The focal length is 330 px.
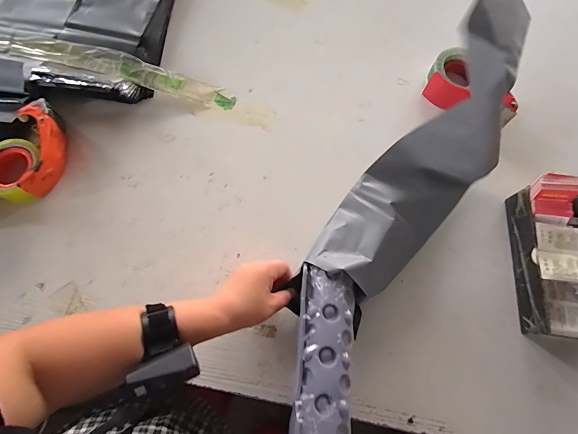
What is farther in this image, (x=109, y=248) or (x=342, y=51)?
(x=342, y=51)

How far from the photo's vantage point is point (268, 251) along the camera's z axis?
54.0 cm

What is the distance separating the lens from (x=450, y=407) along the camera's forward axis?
18.81 inches

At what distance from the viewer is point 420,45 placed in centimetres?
65.2

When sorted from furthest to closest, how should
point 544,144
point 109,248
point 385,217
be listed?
1. point 544,144
2. point 109,248
3. point 385,217

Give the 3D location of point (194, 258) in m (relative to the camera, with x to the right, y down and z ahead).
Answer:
(-0.150, 0.065, 0.532)

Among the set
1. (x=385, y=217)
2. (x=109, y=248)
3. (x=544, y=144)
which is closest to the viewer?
(x=385, y=217)

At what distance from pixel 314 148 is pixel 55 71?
487 mm

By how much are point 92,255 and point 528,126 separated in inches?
31.27

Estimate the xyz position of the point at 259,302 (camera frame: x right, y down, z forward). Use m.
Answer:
(-0.038, 0.109, 0.435)

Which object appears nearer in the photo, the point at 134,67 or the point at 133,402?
the point at 133,402

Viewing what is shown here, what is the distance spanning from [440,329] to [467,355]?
4.9 centimetres

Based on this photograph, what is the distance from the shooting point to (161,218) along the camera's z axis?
1.819 ft

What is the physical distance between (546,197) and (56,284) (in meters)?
0.75

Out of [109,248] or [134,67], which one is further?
[134,67]

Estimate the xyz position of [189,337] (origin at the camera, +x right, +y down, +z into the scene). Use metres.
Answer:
(-0.115, 0.138, 0.391)

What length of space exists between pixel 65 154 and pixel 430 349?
0.68 meters

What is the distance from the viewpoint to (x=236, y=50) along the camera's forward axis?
0.66m

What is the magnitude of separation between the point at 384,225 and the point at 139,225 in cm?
39.5

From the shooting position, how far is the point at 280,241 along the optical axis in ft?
1.79

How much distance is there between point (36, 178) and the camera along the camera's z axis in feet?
1.74

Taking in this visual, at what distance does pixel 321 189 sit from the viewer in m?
0.57

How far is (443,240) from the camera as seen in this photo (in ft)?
1.76
